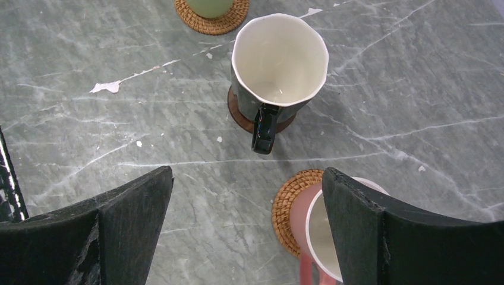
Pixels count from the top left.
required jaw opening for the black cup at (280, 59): 7.4 centimeters
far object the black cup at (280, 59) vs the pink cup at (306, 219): the black cup
